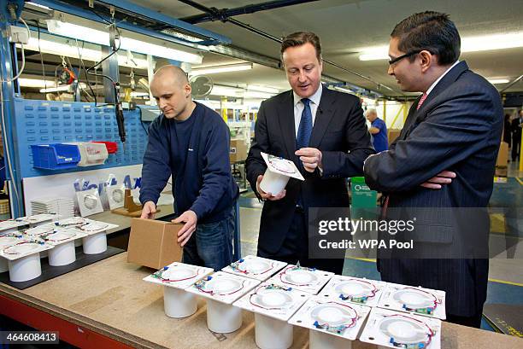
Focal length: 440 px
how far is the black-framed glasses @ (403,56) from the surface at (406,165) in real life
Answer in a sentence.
The surface at (406,165) and the black-framed glasses @ (403,56) sit about 0.35 meters from each other.
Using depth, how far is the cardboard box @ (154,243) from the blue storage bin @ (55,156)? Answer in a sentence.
Going straight from the cardboard box @ (154,243) to the blue storage bin @ (55,156) covers 0.99 meters.
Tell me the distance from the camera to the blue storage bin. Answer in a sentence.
From where the picture was taken, the blue storage bin is about 2.13 meters away.
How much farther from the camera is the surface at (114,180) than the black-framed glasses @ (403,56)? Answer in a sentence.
Subtracting the depth of the black-framed glasses @ (403,56) from that of the surface at (114,180) gives 1.25 meters.
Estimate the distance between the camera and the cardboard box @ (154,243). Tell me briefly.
The scene depth at the cardboard box @ (154,243) is 1.44 meters.
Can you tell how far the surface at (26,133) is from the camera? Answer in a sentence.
The camera is separated from the surface at (26,133) by 2.11 meters.
